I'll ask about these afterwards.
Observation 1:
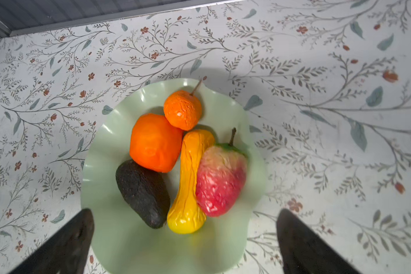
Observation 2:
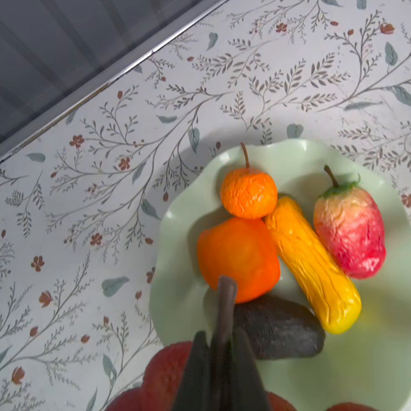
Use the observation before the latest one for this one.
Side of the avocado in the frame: left.
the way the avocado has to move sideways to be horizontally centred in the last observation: left.
